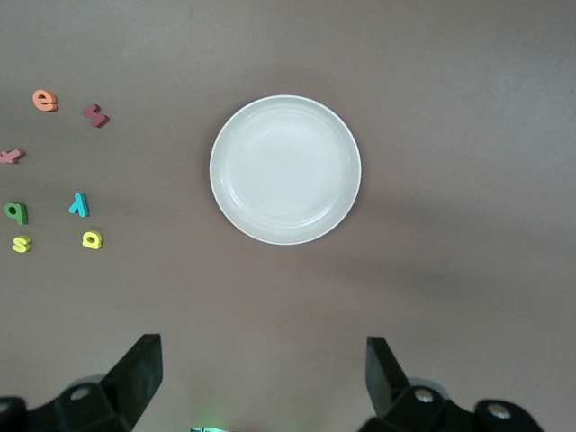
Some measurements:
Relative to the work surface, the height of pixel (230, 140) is 1.6 centimetres.
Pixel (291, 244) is 2.1 centimetres above the work surface.
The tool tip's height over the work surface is 34.0 centimetres.
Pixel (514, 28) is 0.0 centimetres above the work surface.
